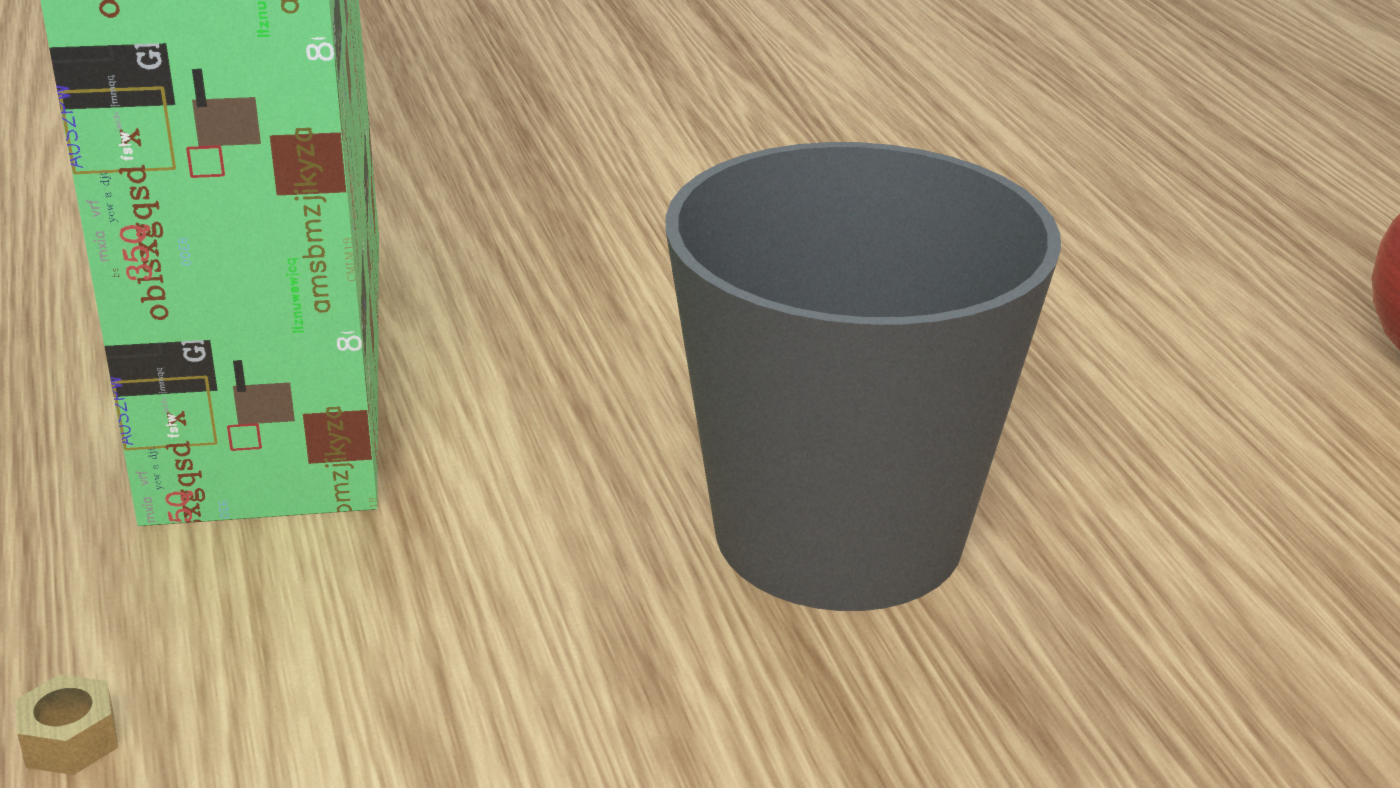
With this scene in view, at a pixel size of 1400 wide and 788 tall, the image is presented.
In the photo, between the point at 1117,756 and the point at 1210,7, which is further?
the point at 1210,7

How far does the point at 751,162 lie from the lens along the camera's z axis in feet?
1.469

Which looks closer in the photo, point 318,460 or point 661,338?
point 318,460

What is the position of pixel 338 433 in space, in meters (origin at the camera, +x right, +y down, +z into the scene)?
(-0.091, 0.010, 0.456)

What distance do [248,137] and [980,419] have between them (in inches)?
7.01

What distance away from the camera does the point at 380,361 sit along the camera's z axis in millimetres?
533

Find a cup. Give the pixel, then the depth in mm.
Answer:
(845,402), 395 mm

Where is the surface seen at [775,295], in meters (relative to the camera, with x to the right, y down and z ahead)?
(0.019, -0.025, 0.465)

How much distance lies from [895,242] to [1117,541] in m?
0.096

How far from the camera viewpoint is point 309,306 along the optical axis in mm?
435

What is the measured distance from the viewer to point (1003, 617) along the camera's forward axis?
1.439 feet

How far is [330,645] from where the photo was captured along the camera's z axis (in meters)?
0.425

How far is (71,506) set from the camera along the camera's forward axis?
1.540ft

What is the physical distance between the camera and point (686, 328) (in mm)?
418

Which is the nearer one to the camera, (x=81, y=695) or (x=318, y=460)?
(x=81, y=695)

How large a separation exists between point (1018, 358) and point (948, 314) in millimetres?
34

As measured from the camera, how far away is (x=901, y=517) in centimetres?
42.0

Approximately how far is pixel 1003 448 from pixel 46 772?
259mm
